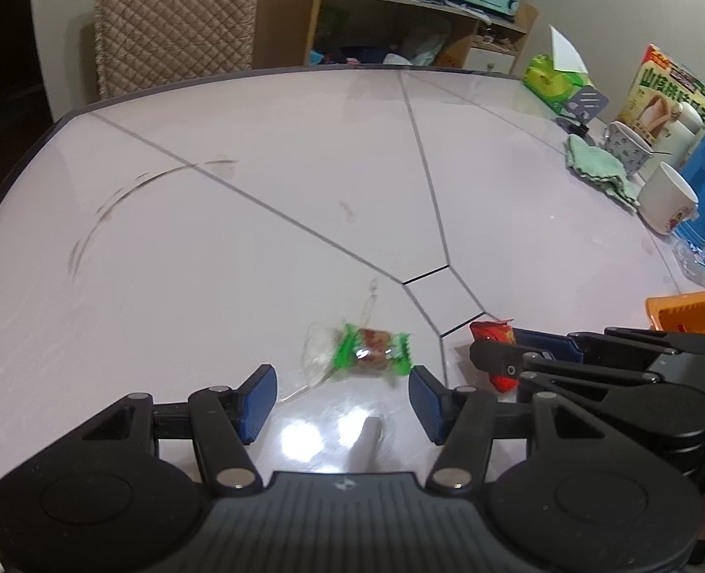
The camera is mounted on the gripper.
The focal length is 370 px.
Operator: the depth at the spot at (385,66)?
a) 10.5 cm b) 22.8 cm c) 107.4 cm d) 49.5 cm
Robot: d) 49.5 cm
Operator: the depth at the spot at (516,11)?
a) 52.3 cm b) 101.8 cm
Robot: b) 101.8 cm
Operator: the depth at the spot at (570,166)?
a) 19.7 cm b) 43.3 cm
Robot: b) 43.3 cm
Operator: the depth at the spot at (462,32)?
a) 98.5 cm b) 14.2 cm c) 51.7 cm d) 27.1 cm
Robot: a) 98.5 cm
Operator: the depth at the spot at (570,23)?
a) 33.4 cm b) 87.2 cm c) 54.0 cm
Robot: b) 87.2 cm
Operator: the depth at the spot at (440,296)?
a) 25.0 cm b) 11.9 cm
Robot: a) 25.0 cm
Operator: How far away from the viewer does the spot at (335,143) sit?
a) 33.4 cm b) 21.5 cm
Robot: a) 33.4 cm
Operator: How far is the spot at (440,296) from the spot at (385,66)?
a) 76.3 cm b) 42.3 cm c) 248.5 cm d) 137.7 cm
Robot: b) 42.3 cm
